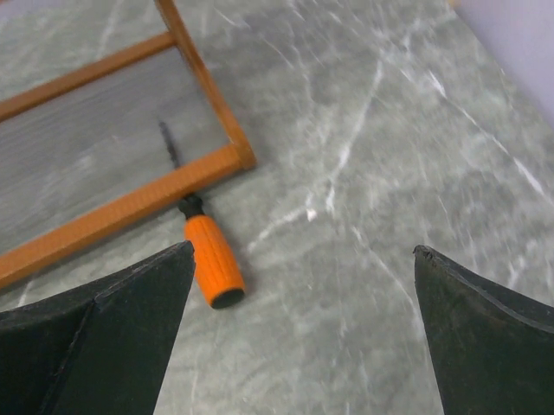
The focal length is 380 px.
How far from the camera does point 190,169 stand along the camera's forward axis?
283 millimetres

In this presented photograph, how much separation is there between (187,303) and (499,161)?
24.4 centimetres

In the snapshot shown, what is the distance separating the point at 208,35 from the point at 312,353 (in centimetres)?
33.3

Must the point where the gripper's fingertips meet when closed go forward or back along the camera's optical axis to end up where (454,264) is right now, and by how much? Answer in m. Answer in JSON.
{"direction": "back", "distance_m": 0.037}

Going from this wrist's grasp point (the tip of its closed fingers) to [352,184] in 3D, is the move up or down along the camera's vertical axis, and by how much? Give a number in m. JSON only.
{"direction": "up", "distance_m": 0.035}

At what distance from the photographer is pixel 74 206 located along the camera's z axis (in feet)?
1.040

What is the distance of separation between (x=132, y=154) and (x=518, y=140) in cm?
31.2

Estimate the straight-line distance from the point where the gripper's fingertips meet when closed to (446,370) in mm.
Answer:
66

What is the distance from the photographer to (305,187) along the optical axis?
283mm

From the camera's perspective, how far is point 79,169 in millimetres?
336

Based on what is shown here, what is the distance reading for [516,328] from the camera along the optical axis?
2.67 inches

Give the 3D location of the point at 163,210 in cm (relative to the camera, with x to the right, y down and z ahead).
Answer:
(-8.6, 0.2, 29.8)

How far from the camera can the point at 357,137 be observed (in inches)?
11.69

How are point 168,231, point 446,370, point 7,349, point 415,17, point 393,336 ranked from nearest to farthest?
1. point 7,349
2. point 446,370
3. point 393,336
4. point 168,231
5. point 415,17

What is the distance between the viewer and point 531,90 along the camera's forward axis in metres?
0.297

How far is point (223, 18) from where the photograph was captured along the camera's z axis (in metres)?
0.409

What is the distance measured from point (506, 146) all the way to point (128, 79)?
1.120 feet

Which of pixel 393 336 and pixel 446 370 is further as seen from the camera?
pixel 393 336

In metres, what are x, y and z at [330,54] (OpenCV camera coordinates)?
(0.051, -0.145, 0.351)

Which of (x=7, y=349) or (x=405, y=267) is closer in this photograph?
(x=7, y=349)

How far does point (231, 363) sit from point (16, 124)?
304 mm

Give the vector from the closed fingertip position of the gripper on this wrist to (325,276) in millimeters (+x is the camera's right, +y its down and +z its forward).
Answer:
(23, 27, 97)

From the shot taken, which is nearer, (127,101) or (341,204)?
(341,204)

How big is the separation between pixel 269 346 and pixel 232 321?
0.030m

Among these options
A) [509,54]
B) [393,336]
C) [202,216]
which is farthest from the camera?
[509,54]

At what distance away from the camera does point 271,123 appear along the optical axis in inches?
12.68

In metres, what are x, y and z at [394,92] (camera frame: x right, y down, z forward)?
(0.101, -0.099, 0.313)
